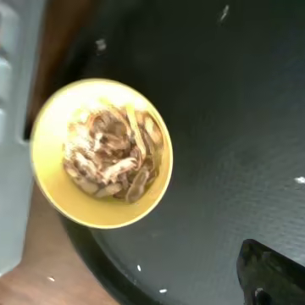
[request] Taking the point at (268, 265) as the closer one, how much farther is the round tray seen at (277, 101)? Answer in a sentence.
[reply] My estimate is 0.156 metres.
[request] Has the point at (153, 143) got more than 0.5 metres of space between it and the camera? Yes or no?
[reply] no
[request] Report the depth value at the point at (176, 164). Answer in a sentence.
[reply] The camera is 0.261 metres from the point at (176, 164).
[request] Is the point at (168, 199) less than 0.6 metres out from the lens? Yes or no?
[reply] yes
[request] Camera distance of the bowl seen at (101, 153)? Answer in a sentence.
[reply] The camera is 0.248 metres from the bowl seen at (101, 153).
